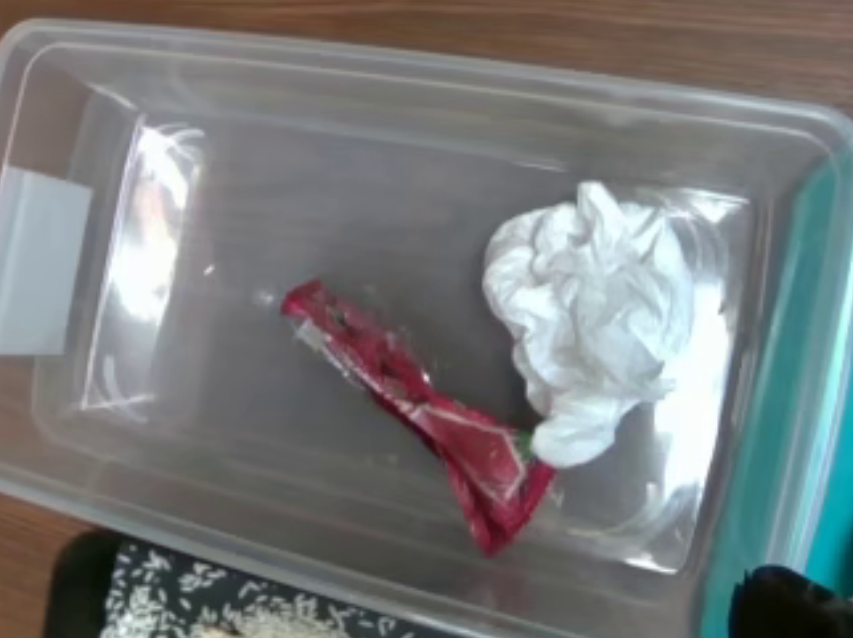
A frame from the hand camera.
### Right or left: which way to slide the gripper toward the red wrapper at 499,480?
Right

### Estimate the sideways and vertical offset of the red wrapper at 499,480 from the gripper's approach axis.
Right 72 millimeters, then down 151 millimeters

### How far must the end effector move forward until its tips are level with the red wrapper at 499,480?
214 millimeters

